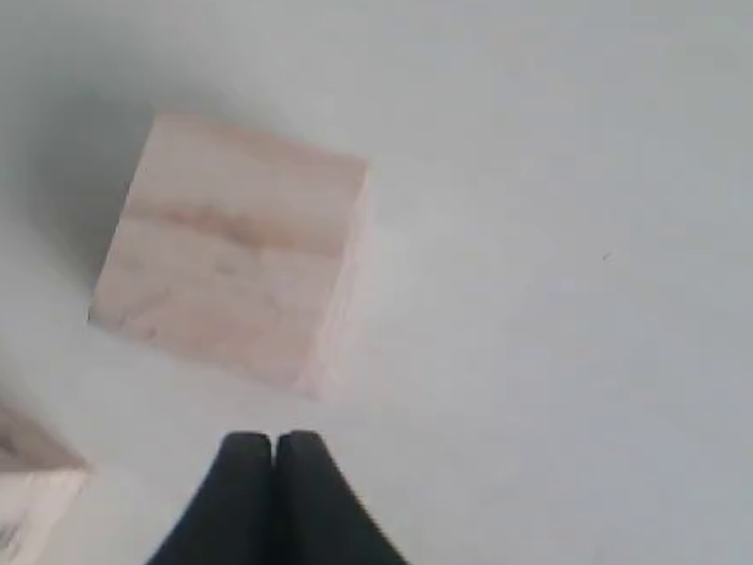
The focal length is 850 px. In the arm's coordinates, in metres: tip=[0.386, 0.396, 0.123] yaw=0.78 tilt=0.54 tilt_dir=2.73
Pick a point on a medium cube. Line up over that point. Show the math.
Medium cube: pixel (232, 251)
Spot straight below the gripper: (358, 427)
Offset right in the picture ≈ -0.026 m
Offset up in the picture ≈ 0.046 m
Picture right, in the arm's axes = (cos(yaw), sin(yaw)) = (cos(0.78), sin(0.78)) = (0.711, 0.703)
Picture up, in the arm's axes = (-sin(yaw), cos(yaw)) = (-0.703, 0.711)
Move = offset right * picture right + offset up * picture up = -0.026 * (0.711, 0.703) + 0.046 * (-0.703, 0.711) = (-0.051, 0.014) m
Target = tip + move = (0.386, 0.396) + (-0.051, 0.014) = (0.335, 0.410) m
Length of the move = sqrt((-0.051)^2 + 0.014^2) = 0.053 m
Lined up already (within 0.02 m)? 0.053 >= 0.02, so no
